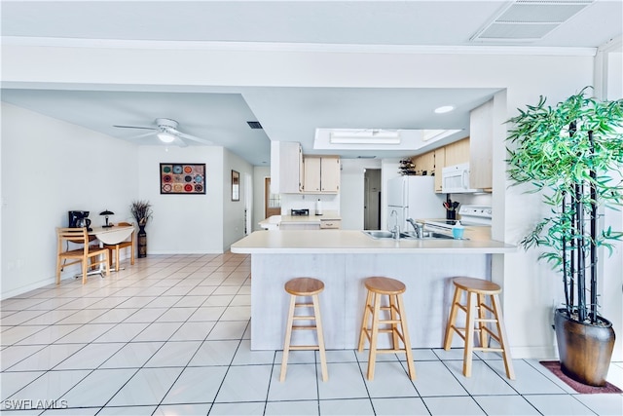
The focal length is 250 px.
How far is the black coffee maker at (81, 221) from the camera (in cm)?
362.3
